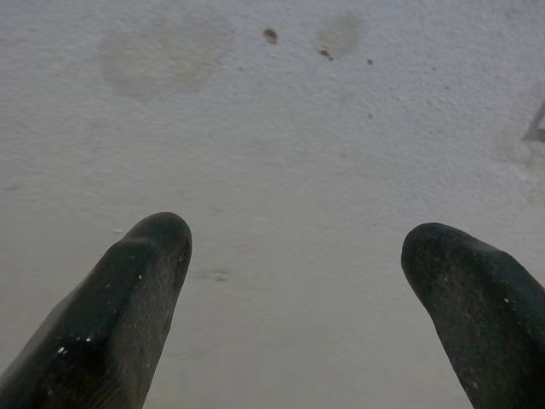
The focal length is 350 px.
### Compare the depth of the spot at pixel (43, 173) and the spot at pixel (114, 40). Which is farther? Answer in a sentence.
That would be the spot at pixel (43, 173).

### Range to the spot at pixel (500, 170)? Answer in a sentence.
The depth is 259mm.

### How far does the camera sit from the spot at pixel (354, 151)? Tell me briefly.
249mm.

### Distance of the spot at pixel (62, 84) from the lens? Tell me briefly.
Estimated at 220mm.

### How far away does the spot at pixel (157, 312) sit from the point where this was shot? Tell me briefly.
Roughly 77mm.

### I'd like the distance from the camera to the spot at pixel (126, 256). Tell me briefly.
Estimated at 73mm.

